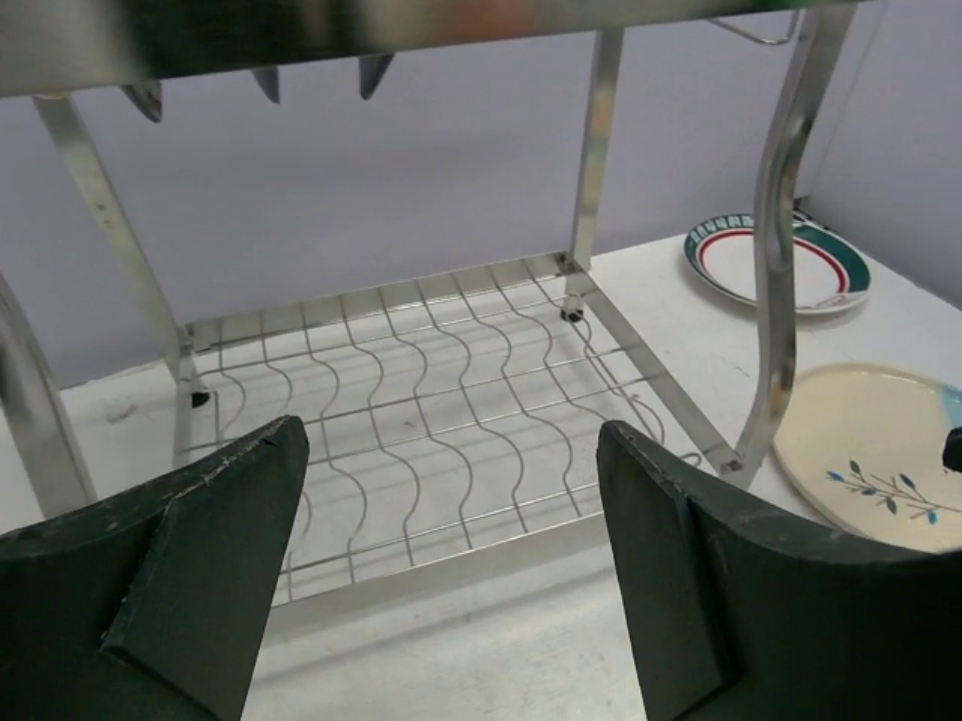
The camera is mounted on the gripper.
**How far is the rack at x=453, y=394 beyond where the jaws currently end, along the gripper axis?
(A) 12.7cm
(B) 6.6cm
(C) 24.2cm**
(C) 24.2cm

